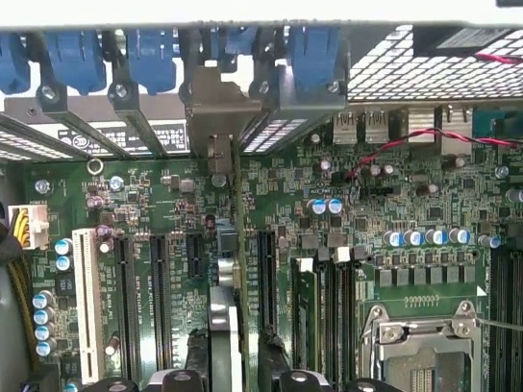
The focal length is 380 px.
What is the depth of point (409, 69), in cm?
14.1
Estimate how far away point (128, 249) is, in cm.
21.4
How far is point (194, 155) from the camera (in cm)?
21.2
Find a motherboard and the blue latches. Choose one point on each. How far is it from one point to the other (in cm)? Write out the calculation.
Motherboard: at (389, 187), depth ≈ 21.5 cm
Blue latches: at (146, 58), depth ≈ 9.4 cm
Difference across the image ≈ 11.8 cm
Depth difference = 21.5 − 9.4 = 12.1 cm
Straight-line distance = √(difference across the image² + depth difference²) = √(11.8² + 12.1²) = 16.9 cm
